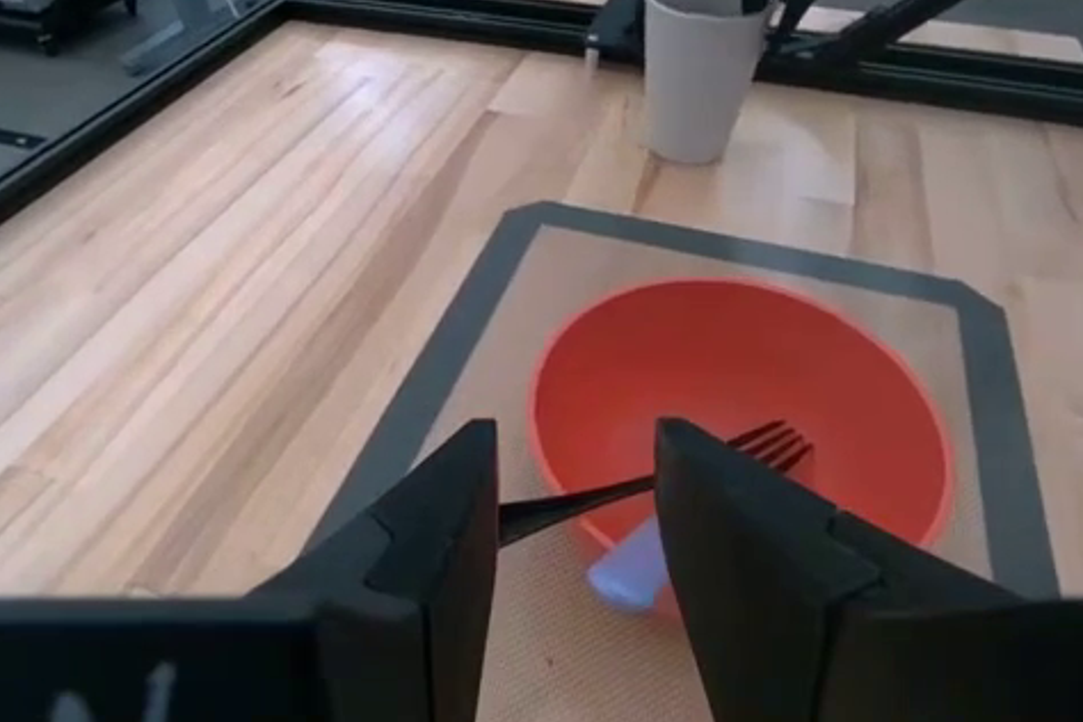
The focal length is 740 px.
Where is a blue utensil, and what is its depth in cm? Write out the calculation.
Location: (629, 574)
Edges: (617, 546), (658, 592)
Size in pixels = sqrt((658 - 617)**2 + (592 - 546)**2) = 62 px
Actual size ~ 1.7 cm
Depth = focal length * actual size / size in pixels = 740 * 1.7 / 62 = 20.3 cm
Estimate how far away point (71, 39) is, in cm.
279.7
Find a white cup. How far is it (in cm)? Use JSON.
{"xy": [695, 69], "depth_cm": 46.9}
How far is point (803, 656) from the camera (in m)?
0.063
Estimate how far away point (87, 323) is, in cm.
41.2
